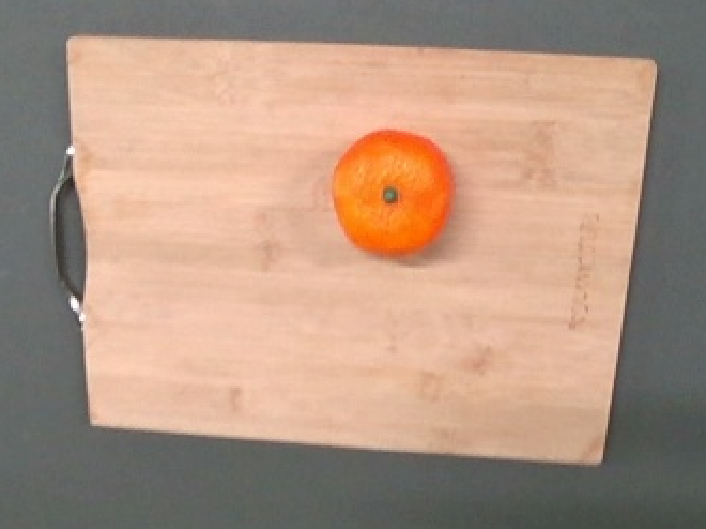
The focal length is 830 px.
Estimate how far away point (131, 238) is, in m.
0.500
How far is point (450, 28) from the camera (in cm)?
46.1
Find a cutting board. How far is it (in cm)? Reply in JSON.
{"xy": [292, 328], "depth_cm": 50.7}
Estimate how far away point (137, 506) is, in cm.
56.5
